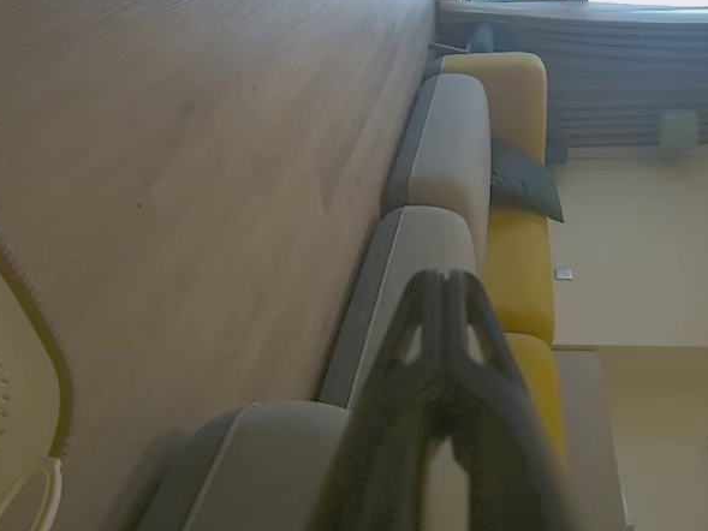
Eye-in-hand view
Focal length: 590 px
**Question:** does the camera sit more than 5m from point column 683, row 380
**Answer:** nope

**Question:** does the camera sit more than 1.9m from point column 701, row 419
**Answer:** yep

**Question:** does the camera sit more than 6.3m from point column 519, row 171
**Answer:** nope

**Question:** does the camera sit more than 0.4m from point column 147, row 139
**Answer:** yep

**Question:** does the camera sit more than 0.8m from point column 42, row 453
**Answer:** nope

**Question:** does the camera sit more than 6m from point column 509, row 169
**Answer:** nope

